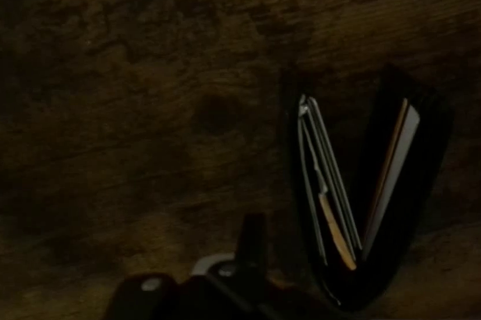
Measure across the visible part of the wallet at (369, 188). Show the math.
True size ≈ 6.3 cm
Opposite edges: (291, 162), (423, 206)
Size in the image = √((423 - 291)² + (206 - 162)²) = 139 px
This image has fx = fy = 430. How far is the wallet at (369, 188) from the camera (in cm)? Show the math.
Distance from the camera = focal length × true size / size in the image = 430 × 6.3 / 139 = 19.5 cm
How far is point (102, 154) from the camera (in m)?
0.285
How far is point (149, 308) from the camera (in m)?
0.098
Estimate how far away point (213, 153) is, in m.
0.280
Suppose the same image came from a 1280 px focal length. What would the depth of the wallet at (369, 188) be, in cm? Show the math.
Distance from the camera = focal length × true size / size in the image = 1280 × 6.3 / 139 = 58.0 cm
